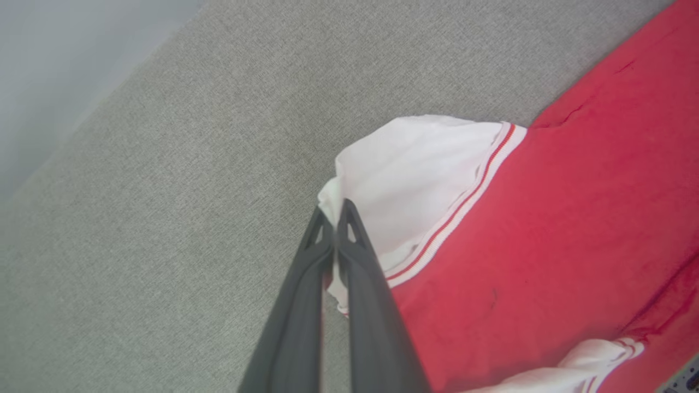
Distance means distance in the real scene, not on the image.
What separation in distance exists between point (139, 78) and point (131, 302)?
179 millimetres

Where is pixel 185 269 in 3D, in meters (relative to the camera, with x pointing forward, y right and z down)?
(0.195, -0.123, 0.062)

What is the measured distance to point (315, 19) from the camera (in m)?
0.200

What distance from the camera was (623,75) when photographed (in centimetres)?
18.7

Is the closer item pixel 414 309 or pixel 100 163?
pixel 414 309

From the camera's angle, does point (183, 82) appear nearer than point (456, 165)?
No

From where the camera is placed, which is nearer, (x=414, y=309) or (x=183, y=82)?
(x=414, y=309)

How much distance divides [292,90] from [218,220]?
0.111m

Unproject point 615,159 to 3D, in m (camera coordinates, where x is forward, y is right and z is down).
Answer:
(0.188, 0.193, -0.020)

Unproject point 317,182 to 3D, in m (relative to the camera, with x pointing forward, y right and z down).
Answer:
(0.193, -0.024, -0.003)

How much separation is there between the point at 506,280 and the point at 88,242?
1.051 ft

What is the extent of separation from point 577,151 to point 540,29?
0.308ft

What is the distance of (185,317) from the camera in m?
0.194

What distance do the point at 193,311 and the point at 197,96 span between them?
16.3 centimetres

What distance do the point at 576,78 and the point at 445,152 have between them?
0.120m

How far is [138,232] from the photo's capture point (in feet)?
0.654

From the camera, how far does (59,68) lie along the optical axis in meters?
0.291

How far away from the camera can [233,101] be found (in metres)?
0.200

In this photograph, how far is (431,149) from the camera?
0.172 meters

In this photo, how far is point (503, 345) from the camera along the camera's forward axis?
0.606 ft

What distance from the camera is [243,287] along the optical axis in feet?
0.632
